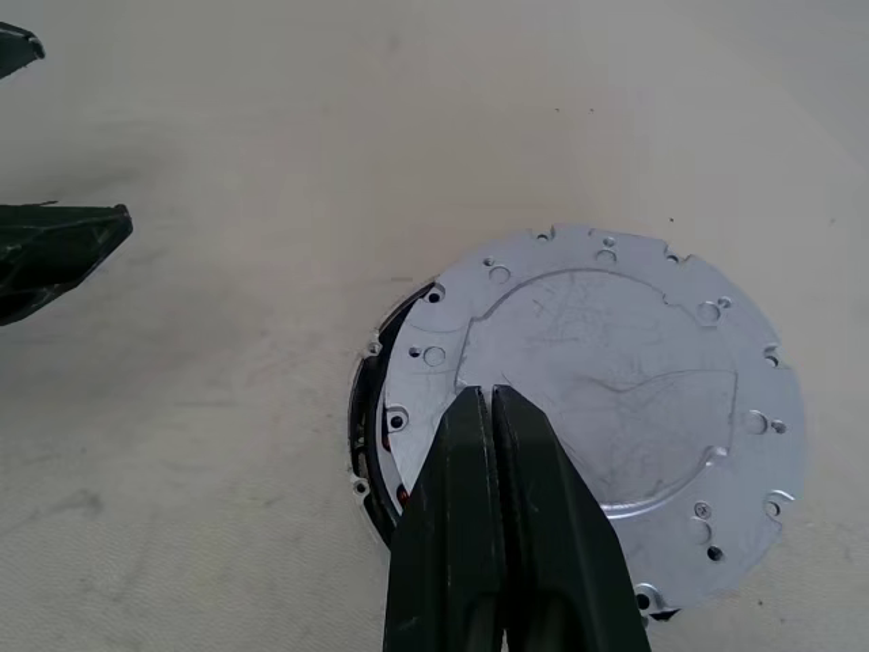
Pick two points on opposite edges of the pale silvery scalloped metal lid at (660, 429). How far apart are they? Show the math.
Actual size ≈ 8.4 cm
Edges: (409, 314), (799, 493)
Size in the image = √((799 - 409)² + (493 - 314)²) = 429 px
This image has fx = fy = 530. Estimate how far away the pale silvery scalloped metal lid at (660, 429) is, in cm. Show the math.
Depth = focal length · actual size / size in the image = 530 · 8.4 / 429 = 10.4 cm
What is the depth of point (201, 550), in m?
0.127
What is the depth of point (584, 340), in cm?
11.0
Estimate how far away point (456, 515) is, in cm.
6.5
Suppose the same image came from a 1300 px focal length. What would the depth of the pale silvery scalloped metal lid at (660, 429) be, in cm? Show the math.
Depth = focal length · actual size / size in the image = 1300 · 8.4 / 429 = 25.5 cm
